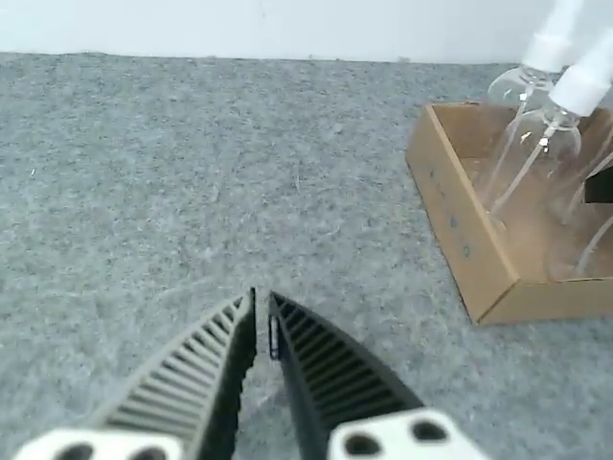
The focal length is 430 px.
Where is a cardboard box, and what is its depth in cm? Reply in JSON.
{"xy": [505, 287], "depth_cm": 24.1}
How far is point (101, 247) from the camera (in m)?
0.28
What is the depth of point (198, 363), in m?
0.10
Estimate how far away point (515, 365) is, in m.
0.25
